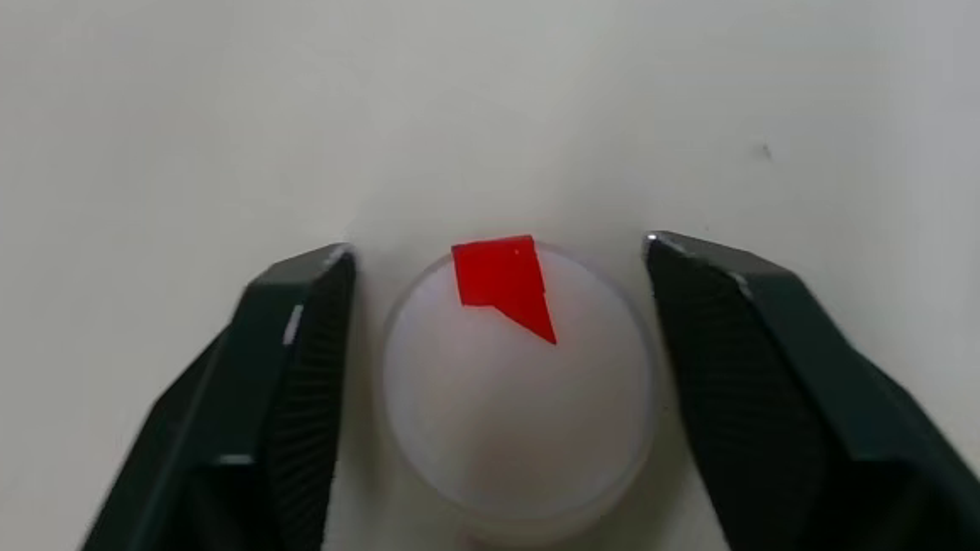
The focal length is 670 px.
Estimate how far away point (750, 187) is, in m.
0.106
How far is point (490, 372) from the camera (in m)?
0.089
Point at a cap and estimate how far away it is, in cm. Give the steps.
Location: (517, 385)
Edge pixels: (416, 281), (625, 490)
Size in pixels = √((625 - 416)² + (490 - 281)²) = 296 px
True size ≈ 3.9 cm
Distance from the camera = focal length × true size / size in pixels = 670 × 3.9 / 296 = 8.8 cm
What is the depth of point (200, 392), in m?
0.064
